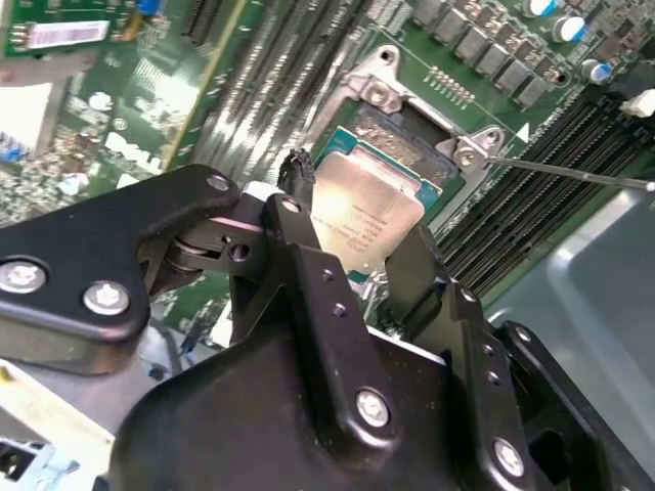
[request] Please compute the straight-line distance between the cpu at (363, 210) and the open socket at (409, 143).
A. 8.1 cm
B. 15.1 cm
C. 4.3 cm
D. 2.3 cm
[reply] C
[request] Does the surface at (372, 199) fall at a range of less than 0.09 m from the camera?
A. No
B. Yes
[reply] A
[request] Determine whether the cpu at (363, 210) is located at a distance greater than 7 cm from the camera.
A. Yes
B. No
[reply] A
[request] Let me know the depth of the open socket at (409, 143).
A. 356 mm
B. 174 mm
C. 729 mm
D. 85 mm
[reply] B
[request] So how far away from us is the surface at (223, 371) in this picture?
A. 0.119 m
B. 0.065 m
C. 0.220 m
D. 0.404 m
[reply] B
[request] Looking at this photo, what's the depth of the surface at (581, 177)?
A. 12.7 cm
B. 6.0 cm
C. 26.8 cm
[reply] A
